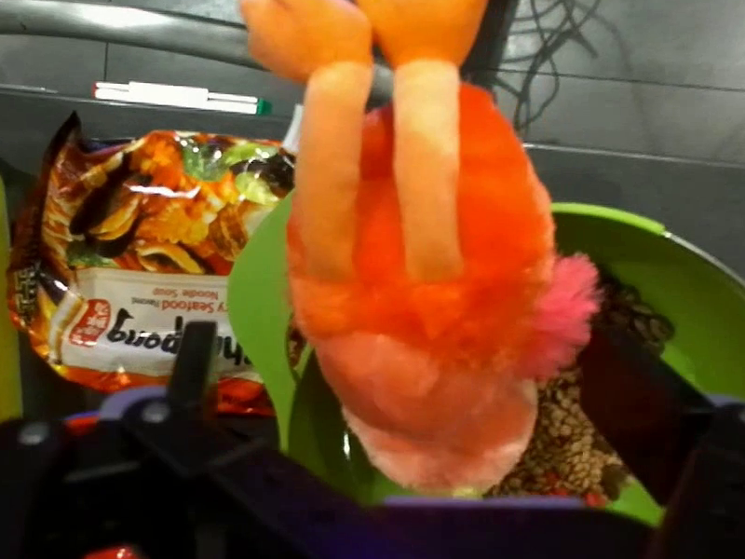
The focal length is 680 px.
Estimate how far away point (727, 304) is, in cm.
24.9
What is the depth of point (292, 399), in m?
0.252
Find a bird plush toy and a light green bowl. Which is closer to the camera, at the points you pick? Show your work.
Bird plush toy: pixel (445, 307), depth ≈ 17.7 cm
Light green bowl: pixel (735, 351), depth ≈ 26.3 cm
Depths: 17.7 < 26.3
Closer to the camera: bird plush toy
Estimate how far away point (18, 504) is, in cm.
9.2
